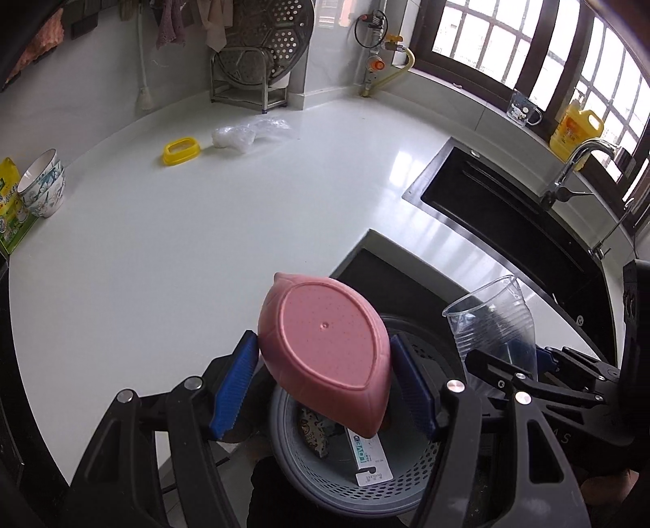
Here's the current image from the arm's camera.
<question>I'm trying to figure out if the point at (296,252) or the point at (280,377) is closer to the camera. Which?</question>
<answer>The point at (280,377)</answer>
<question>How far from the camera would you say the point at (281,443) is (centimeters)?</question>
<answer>21.1 cm</answer>
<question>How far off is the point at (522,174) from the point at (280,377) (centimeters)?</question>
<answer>81.7 cm</answer>
